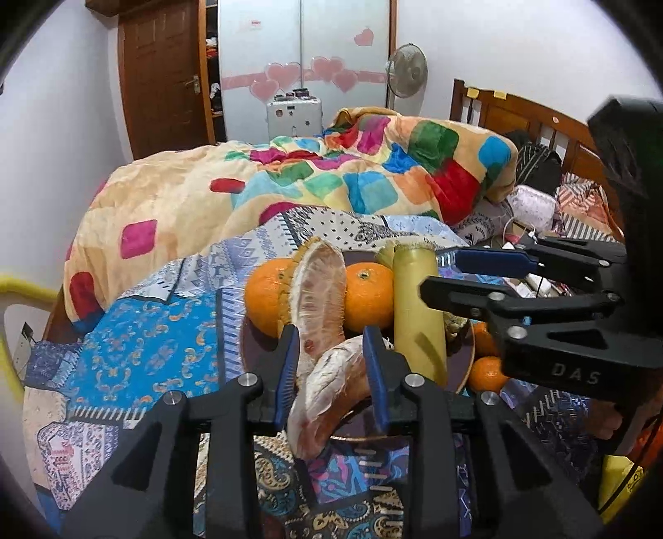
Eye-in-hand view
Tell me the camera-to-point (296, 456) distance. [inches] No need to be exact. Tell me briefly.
About 4 inches.
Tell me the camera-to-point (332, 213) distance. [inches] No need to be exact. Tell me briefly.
About 18 inches.
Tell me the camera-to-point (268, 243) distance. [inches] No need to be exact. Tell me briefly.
About 15 inches.
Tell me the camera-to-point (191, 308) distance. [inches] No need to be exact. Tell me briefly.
About 9 inches.
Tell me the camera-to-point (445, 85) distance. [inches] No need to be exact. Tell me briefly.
About 50 inches.
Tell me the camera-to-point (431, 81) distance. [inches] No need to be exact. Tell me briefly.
About 54 inches.
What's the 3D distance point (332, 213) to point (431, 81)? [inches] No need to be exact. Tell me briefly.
~68 inches
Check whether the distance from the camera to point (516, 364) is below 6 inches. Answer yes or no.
yes
